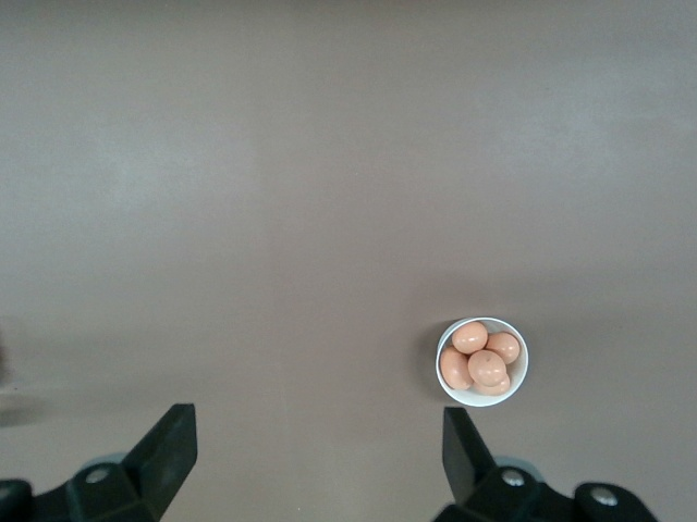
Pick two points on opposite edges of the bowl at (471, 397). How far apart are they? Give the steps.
Real size: about 11.3 cm
Opposite edges: (481, 318), (481, 406)
Size in the image = 406 - 318 = 88 px
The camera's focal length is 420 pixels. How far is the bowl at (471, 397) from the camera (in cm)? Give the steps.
Distance from the camera = focal length * real size / size in the image = 420 * 11.3 / 88 = 53.9 cm
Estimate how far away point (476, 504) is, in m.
0.10
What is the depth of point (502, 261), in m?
0.56
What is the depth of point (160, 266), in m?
0.55
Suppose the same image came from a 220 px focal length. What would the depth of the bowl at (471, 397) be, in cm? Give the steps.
Distance from the camera = focal length * real size / size in the image = 220 * 11.3 / 88 = 28.2 cm
